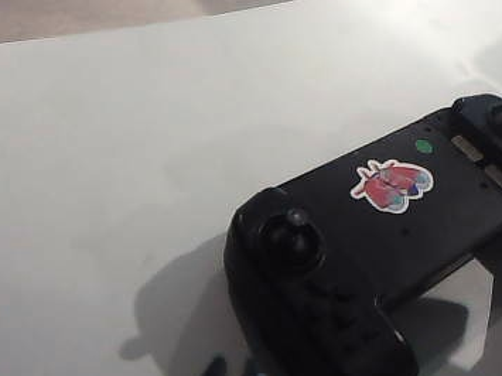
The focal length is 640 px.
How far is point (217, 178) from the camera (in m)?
0.352
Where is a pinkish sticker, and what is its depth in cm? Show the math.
Position in the image: (389, 184)
Endpoints: (359, 176), (422, 194)
Span in pixels = √((422 - 359)² + (194 - 176)²) = 66 px
Physical span ≈ 3.5 cm
Distance = focal length · physical span / span in pixels = 640 · 3.5 / 66 = 33.9 cm
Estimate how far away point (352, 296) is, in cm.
27.4
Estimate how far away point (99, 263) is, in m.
0.301
